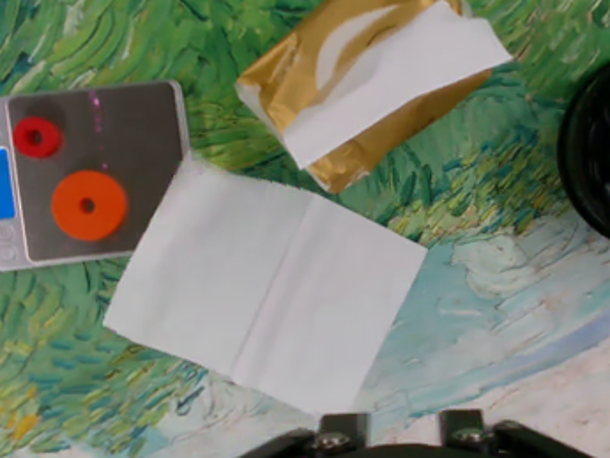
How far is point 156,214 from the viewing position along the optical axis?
1.665 feet

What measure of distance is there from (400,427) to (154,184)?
0.733ft

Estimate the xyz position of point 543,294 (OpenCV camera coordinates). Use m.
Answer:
(0.158, 0.044, 0.518)

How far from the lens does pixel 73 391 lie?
0.536m

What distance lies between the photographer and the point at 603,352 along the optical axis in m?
0.518

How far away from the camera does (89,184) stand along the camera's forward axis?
0.507 meters

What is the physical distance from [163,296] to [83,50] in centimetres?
16.2

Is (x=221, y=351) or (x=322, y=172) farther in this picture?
(x=221, y=351)

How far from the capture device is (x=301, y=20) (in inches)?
20.29

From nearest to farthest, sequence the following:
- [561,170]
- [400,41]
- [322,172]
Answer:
[400,41] → [322,172] → [561,170]

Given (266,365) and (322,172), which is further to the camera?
(266,365)

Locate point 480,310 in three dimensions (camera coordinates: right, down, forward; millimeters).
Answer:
(116, 54, 521)

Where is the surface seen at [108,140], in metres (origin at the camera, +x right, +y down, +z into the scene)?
(-0.120, -0.055, 0.516)

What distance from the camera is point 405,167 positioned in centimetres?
51.8

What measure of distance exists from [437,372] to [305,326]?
0.095 metres

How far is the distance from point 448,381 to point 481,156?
15.1 centimetres

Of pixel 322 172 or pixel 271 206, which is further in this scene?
pixel 271 206

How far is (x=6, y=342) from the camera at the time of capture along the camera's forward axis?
0.536 meters

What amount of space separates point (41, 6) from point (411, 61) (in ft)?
0.814

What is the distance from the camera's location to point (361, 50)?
45.1 centimetres

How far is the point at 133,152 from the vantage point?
20.30 inches

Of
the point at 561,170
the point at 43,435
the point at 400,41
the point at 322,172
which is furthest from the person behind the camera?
the point at 43,435

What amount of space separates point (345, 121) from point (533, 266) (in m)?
0.187
